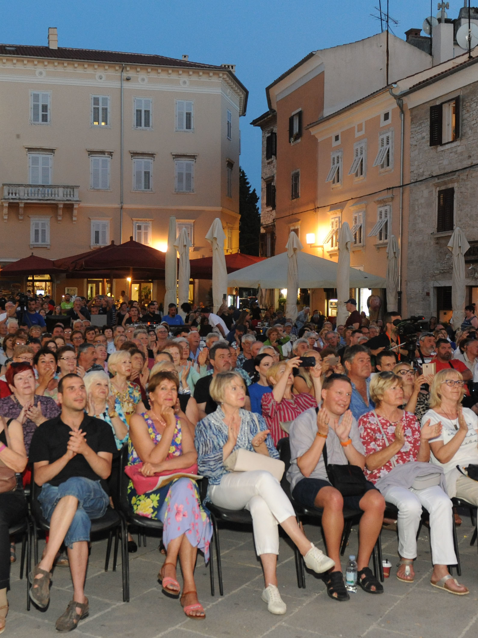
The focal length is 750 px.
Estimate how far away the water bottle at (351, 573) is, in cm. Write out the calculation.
Opposite edges: (351, 555), (351, 592)
Real size ≈ 23.5 cm
Size in the image = 592 - 555 = 37 px
Distance from the camera = focal length · real size / size in the image = 750 · 23.5 / 37 = 476.4 cm
